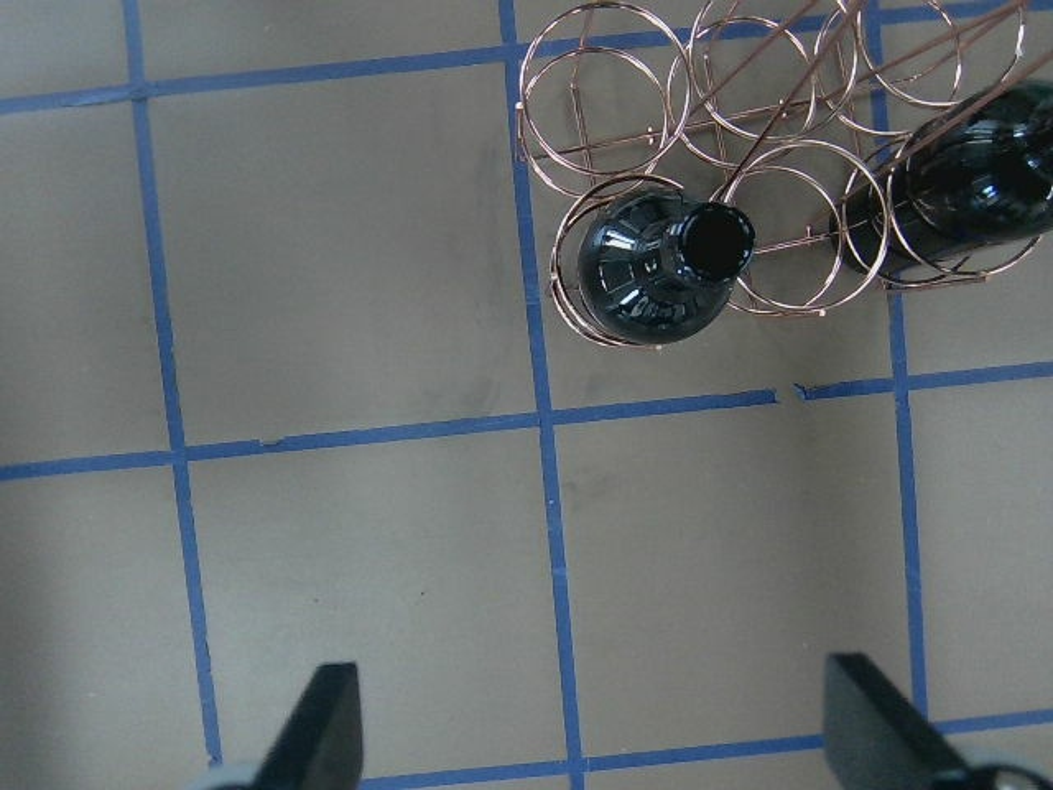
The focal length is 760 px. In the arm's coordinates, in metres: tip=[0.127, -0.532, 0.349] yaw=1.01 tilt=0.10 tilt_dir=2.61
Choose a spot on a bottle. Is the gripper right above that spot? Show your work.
Bottle: at (663, 255)
Where the gripper would land: (552, 484)
Offset right in the picture ~ 0.035 m
Offset up in the picture ~ 0.107 m
Picture right, in the arm's axes = (cos(yaw), sin(yaw)) = (cos(1.01), sin(1.01)) = (0.532, 0.847)
Picture up, in the arm's axes = (-sin(yaw), cos(yaw)) = (-0.847, 0.532)
Move = offset right * picture right + offset up * picture up = 0.035 * (0.532, 0.847) + 0.107 * (-0.847, 0.532) = (-0.072, 0.087) m
New position = tip + move = (0.127, -0.532) + (-0.072, 0.087) = (0.055, -0.445) m
Distance to move = sqrt((-0.072)**2 + 0.087**2) = 0.113 m
Lined up (within 0.02 m)? 0.113 >= 0.02, so no
